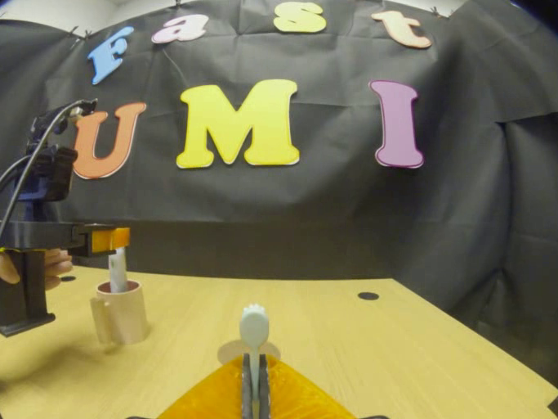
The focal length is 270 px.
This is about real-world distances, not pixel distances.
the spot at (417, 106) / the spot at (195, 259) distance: 0.865 m
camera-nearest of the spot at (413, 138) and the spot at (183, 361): the spot at (183, 361)
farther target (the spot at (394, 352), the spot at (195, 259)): the spot at (195, 259)
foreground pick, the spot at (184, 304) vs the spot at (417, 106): the spot at (184, 304)
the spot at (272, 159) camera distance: 0.718 m
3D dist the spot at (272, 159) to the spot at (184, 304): 0.482 m
